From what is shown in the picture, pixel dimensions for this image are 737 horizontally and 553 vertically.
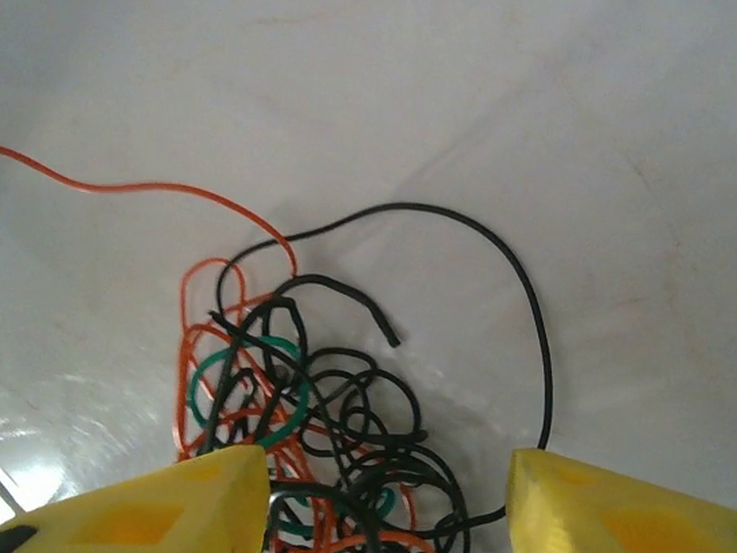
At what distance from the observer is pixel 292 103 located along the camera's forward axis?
15.2 cm

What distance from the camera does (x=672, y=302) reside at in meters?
0.11

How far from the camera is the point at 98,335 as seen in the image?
216 millimetres

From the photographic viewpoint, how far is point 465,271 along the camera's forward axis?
13.3cm

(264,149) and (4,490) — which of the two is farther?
(4,490)

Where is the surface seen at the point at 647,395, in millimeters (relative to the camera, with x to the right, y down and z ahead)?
(62, 26, 115)

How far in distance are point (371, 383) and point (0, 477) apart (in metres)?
0.24

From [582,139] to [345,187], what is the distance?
0.204 ft

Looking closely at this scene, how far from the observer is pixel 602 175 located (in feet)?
0.37

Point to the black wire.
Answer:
[538, 322]

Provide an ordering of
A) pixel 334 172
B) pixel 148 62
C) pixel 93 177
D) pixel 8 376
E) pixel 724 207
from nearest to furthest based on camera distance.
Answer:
1. pixel 724 207
2. pixel 334 172
3. pixel 148 62
4. pixel 93 177
5. pixel 8 376

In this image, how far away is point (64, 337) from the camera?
0.749ft

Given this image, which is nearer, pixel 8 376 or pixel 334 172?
pixel 334 172

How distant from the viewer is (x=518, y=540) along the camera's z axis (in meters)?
0.09

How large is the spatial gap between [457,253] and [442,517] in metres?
0.07

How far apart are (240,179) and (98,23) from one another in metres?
0.09

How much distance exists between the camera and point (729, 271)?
10.4cm

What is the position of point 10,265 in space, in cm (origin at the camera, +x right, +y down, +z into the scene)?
(-16.3, -0.5, 24.3)
